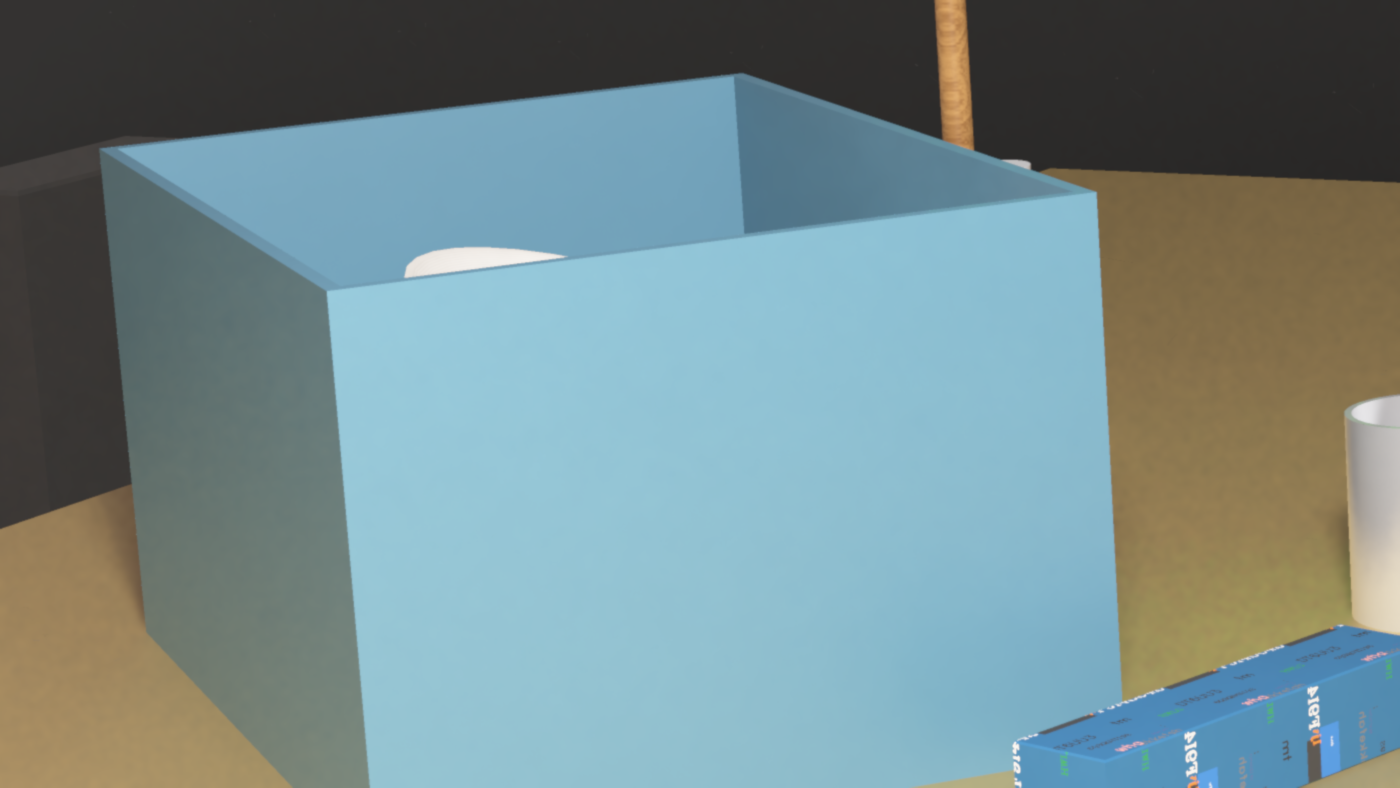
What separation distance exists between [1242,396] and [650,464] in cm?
74.7

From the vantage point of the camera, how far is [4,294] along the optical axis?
13.475ft

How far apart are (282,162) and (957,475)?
1.419 feet

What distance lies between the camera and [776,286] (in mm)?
1691

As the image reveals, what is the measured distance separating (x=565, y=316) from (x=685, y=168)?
0.433 metres

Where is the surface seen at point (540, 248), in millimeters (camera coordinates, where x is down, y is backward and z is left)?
(-66, -2074, 72)

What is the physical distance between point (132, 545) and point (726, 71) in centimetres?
351.4

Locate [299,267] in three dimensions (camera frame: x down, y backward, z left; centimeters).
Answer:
(-4.7, -168.5, 14.8)

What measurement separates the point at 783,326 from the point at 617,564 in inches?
4.23

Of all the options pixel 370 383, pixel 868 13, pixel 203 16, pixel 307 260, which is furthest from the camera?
pixel 203 16

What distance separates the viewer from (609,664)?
1.696m

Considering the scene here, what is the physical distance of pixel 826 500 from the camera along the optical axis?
1713mm

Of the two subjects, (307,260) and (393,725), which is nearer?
(393,725)

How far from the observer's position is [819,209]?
2.003m

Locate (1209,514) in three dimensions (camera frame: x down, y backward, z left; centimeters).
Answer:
(5.6, -213.1, -23.7)

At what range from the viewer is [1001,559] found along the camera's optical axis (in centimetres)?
174.1

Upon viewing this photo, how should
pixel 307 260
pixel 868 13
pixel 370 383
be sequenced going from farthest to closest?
pixel 868 13, pixel 307 260, pixel 370 383

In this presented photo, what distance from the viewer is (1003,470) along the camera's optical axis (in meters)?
1.734

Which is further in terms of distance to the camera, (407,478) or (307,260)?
(307,260)

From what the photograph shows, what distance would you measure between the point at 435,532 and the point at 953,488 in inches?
8.00

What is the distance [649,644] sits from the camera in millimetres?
1700

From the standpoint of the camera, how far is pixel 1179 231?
2.841 m

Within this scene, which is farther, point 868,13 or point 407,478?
point 868,13
